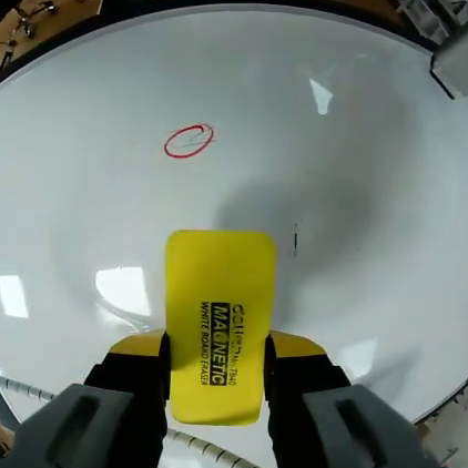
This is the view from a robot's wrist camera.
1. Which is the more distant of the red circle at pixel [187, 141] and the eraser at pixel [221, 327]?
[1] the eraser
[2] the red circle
2
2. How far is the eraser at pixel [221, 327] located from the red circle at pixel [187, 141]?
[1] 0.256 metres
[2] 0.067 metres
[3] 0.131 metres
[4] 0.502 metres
3
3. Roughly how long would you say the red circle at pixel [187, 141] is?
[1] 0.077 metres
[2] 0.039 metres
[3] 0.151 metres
2
